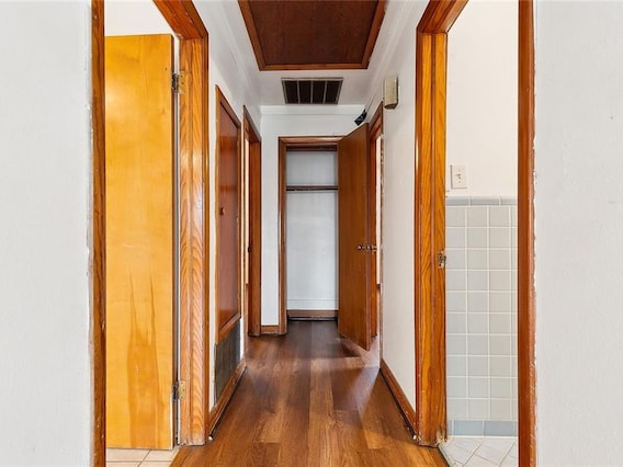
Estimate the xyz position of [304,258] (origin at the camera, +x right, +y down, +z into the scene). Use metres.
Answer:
(-0.09, 0.31, 4.76)

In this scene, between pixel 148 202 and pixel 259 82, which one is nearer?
pixel 148 202

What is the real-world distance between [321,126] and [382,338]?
224 centimetres

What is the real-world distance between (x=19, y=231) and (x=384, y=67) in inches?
103

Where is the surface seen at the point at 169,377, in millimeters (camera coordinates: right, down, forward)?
(-660, 669, 1761)

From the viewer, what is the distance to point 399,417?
2.14 m

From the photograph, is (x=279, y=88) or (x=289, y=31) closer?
(x=289, y=31)

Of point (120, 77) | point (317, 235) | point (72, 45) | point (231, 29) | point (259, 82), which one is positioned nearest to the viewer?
point (72, 45)

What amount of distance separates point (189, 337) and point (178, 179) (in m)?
0.76

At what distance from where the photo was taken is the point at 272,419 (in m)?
2.11

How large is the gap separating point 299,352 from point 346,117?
7.80ft

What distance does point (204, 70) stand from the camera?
1.86 m

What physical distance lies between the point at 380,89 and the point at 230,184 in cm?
141

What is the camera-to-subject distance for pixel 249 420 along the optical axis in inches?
82.3

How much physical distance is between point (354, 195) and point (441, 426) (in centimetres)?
215

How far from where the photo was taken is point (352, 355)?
10.6 feet

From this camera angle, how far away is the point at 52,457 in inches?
31.4

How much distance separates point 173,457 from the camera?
172 centimetres

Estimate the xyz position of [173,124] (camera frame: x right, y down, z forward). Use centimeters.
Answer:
(-65, -51, 178)

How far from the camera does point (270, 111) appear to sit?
395 centimetres

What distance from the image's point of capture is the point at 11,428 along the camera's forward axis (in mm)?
695

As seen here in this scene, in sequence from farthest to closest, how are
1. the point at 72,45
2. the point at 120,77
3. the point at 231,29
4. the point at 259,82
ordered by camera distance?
1. the point at 259,82
2. the point at 231,29
3. the point at 120,77
4. the point at 72,45

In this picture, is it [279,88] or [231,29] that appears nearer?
[231,29]
